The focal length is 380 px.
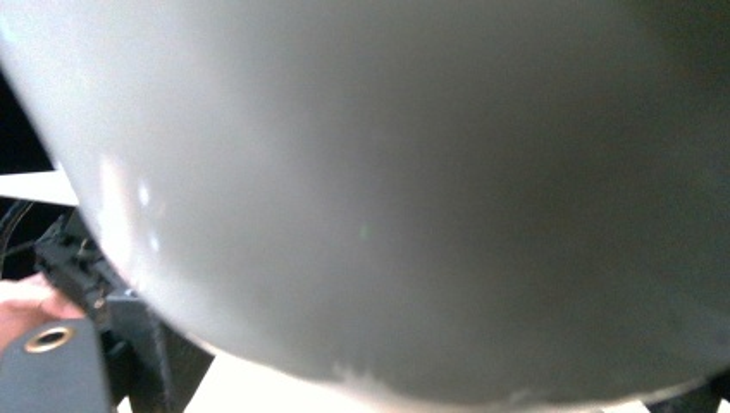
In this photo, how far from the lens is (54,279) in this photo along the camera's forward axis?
0.292 meters

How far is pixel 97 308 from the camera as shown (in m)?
0.281

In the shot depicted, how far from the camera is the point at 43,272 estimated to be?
0.294 m

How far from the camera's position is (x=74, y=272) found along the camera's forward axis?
0.937ft
